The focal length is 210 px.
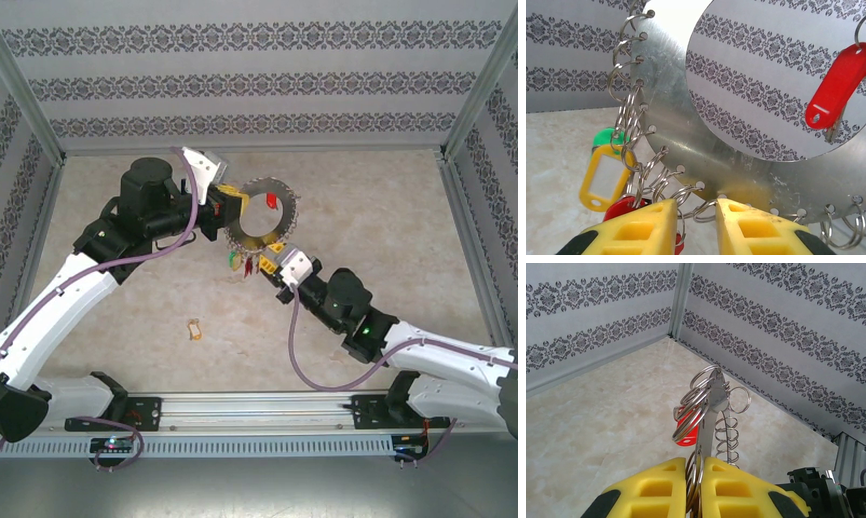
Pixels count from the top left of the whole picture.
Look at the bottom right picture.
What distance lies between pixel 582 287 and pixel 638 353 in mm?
267

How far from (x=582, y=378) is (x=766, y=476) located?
559mm

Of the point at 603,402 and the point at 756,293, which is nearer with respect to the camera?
the point at 603,402

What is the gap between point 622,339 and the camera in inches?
28.05

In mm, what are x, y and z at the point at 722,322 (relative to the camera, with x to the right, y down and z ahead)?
(109, -254, 763)

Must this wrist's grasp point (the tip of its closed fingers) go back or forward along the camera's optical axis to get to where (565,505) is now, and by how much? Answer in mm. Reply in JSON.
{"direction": "forward", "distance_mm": 278}

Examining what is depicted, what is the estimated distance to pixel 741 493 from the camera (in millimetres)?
71

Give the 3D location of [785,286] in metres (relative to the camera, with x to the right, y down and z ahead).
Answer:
(0.264, -0.301, 0.588)

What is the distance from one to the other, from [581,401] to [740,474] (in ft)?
1.816

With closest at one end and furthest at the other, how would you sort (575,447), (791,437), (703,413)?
1. (703,413)
2. (575,447)
3. (791,437)

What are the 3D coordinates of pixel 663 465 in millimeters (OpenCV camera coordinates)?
(-11, 29, 81)

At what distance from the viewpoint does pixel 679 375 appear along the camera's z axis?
2.280 feet

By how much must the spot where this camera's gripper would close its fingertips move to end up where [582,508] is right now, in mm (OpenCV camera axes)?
(-199, 176, 280)

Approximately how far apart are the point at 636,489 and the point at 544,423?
1.701ft

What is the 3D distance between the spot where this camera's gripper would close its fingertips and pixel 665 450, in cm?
41.6

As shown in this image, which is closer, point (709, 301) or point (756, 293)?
point (756, 293)

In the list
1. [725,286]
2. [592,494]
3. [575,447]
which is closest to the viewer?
[592,494]

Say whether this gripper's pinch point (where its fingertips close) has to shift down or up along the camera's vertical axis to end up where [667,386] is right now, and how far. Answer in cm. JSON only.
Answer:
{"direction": "up", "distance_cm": 5.0}

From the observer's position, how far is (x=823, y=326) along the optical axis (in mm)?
575

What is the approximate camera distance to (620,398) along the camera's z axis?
1.875ft

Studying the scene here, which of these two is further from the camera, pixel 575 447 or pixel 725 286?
pixel 725 286

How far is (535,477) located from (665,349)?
0.540 meters

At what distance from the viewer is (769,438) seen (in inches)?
23.22

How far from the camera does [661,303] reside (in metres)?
0.764

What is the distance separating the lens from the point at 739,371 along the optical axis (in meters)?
0.811

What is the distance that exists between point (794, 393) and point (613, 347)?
0.633 m

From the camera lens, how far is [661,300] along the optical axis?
75.4 centimetres
